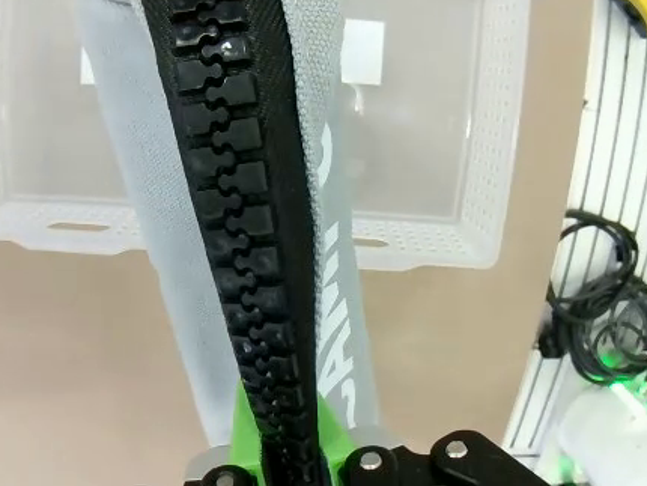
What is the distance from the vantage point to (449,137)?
0.44m

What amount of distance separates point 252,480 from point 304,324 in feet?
0.11

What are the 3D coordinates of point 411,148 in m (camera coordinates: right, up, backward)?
(0.072, 0.077, -0.437)

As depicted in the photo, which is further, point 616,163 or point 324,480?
point 616,163

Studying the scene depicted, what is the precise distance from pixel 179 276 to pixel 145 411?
42.8 cm

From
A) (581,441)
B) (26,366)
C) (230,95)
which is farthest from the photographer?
(581,441)

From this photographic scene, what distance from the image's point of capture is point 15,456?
1.741ft

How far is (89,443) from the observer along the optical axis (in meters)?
0.52

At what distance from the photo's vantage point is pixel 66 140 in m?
0.42

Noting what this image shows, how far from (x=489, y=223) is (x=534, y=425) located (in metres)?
0.43

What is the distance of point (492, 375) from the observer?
0.51m

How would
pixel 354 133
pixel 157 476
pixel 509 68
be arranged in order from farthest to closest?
1. pixel 157 476
2. pixel 354 133
3. pixel 509 68

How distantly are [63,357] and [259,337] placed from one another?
0.46 meters

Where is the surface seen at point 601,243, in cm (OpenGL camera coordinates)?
(34.1, 0.1, -61.3)

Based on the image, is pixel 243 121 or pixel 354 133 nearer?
pixel 243 121

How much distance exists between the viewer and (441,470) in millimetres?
103

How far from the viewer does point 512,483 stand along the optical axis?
96 millimetres

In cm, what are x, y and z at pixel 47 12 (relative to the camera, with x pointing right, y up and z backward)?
(-22.6, 19.5, -38.7)

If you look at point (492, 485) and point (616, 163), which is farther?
point (616, 163)

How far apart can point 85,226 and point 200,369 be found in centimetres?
29.0

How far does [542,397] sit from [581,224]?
238mm

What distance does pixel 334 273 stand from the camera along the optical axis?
0.454 feet

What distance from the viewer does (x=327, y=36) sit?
11.3 centimetres
